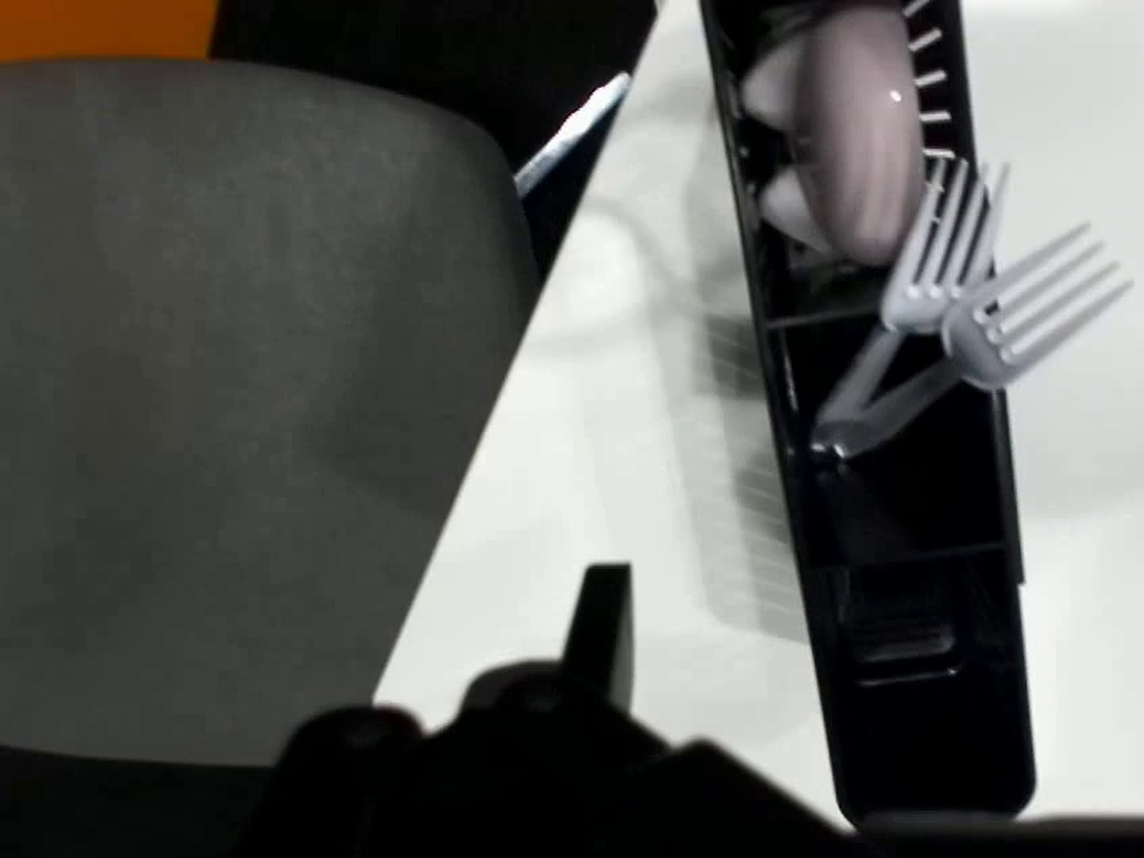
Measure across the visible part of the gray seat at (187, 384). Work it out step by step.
Actual size ≈ 50.1 cm
Opposite edges: (187, 62), (187, 761)
Size in the image = 761 − 62 = 699 px
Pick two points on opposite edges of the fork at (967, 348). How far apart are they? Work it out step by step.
Actual size ≈ 2.4 cm
Opposite edges: (944, 316), (996, 390)
Size in the image = √((996 − 944)² + (390 − 316)²) = 90 px
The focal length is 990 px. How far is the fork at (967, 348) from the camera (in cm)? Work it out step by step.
Depth = focal length × actual size / size in the image = 990 × 2.4 / 90 = 26.4 cm
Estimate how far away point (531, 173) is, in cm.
107.3
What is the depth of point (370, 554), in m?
0.699
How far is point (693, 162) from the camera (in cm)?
38.4
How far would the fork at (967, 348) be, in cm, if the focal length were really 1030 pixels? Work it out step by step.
Depth = focal length × actual size / size in the image = 1030 × 2.4 / 90 = 27.5 cm
